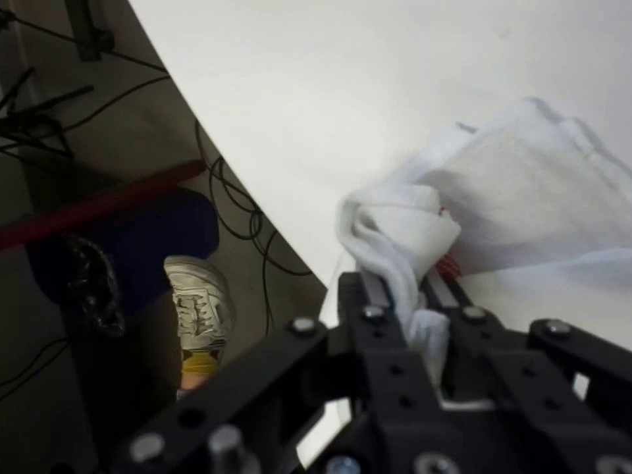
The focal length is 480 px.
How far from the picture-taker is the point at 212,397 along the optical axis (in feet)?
0.309

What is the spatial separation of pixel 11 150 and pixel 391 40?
1918 mm

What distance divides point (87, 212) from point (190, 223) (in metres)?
0.273

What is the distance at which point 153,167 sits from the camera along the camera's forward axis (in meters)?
1.450

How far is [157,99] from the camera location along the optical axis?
1319 mm

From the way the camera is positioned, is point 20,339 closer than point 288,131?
No

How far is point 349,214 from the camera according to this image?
0.538 ft

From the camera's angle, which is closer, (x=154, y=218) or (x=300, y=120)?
(x=300, y=120)

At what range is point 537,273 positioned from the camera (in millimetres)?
176

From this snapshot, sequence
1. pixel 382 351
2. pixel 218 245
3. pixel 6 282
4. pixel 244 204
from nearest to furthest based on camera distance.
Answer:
pixel 382 351
pixel 244 204
pixel 218 245
pixel 6 282

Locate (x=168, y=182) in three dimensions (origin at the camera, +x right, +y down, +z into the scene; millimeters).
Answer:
(-385, -142, 1247)

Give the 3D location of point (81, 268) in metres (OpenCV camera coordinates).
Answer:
(-0.519, 0.069, 1.058)

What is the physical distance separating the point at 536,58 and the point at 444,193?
52 millimetres

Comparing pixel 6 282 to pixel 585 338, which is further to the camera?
pixel 6 282

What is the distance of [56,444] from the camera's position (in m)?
1.803

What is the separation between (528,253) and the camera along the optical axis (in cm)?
17.5

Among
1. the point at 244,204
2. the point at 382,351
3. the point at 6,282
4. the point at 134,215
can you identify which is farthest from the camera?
the point at 6,282

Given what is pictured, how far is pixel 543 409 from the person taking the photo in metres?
0.089

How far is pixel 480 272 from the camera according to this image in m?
0.184

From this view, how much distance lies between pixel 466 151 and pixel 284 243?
1153mm

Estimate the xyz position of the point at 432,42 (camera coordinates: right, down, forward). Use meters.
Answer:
(0.039, -0.065, 0.163)

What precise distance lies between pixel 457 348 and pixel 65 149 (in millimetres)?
1792

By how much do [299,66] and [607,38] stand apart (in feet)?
0.342
